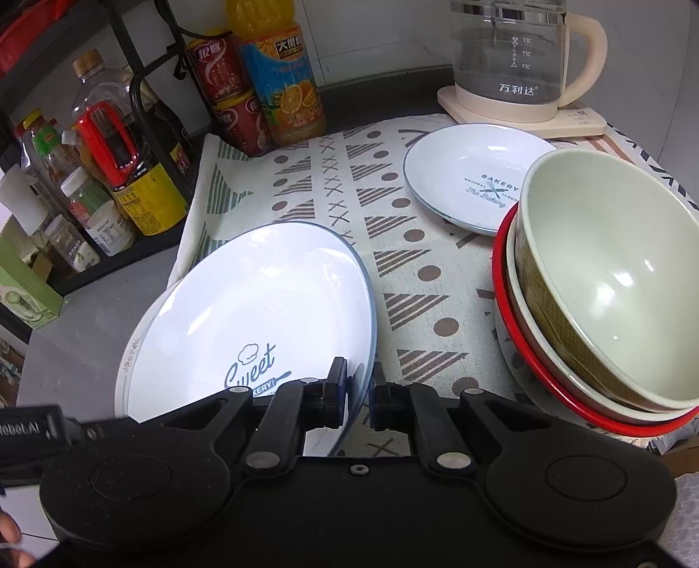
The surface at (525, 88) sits 27.1 cm from the camera.
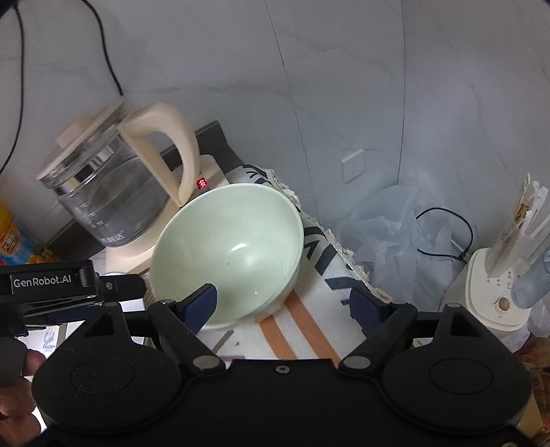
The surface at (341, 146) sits 64.7 cm from the camera.
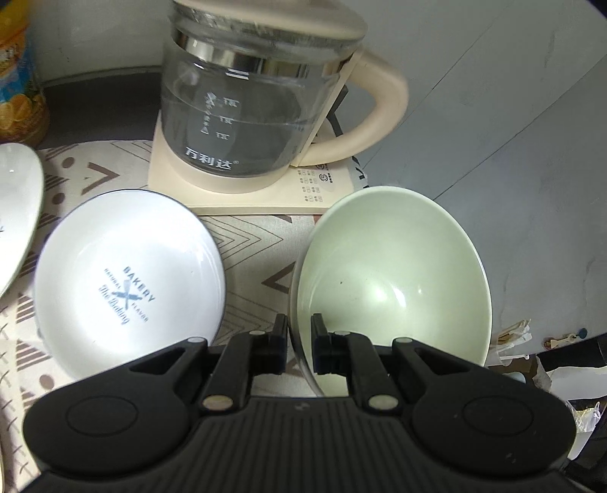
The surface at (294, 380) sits 23.1 cm from the camera.
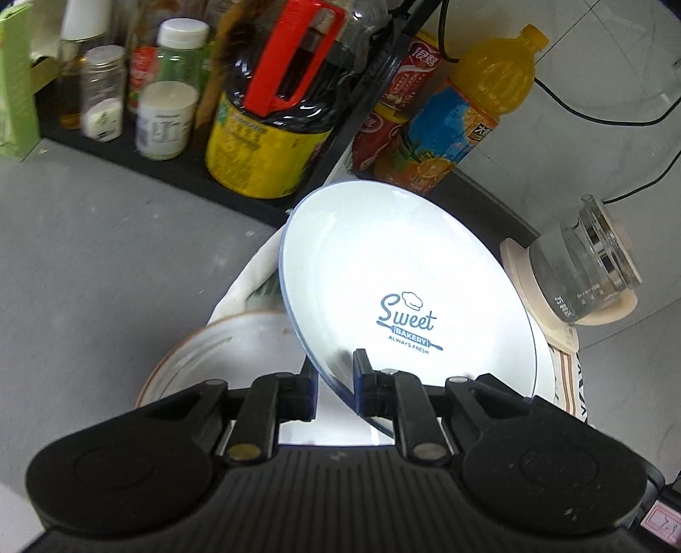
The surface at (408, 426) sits 7.0 cm from the camera.
